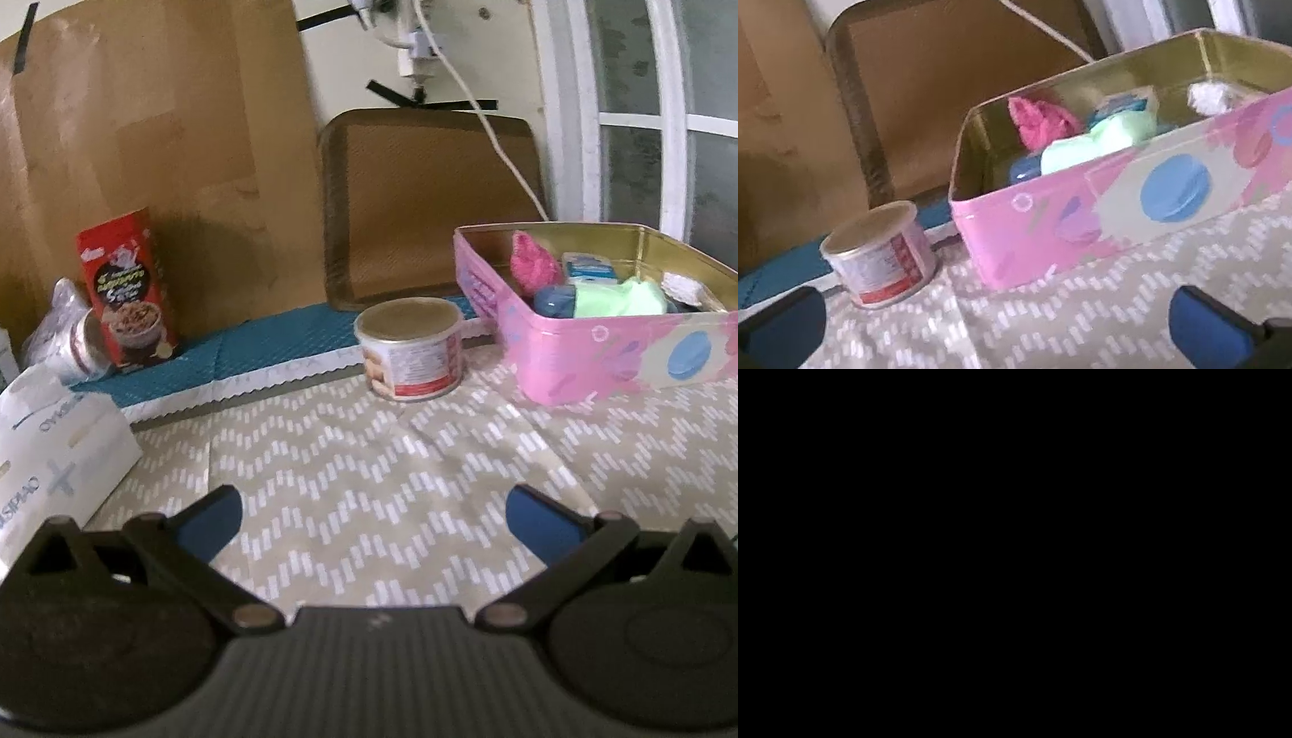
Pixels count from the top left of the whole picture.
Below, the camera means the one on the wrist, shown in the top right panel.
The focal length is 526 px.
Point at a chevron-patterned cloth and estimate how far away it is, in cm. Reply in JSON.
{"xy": [1080, 325], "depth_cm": 27.2}
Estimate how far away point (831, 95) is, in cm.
64.3
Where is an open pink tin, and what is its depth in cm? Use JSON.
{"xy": [1157, 198], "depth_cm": 31.3}
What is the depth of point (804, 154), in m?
0.648
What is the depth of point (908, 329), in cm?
32.5
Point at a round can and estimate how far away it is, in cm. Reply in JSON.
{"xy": [881, 254], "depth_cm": 36.2}
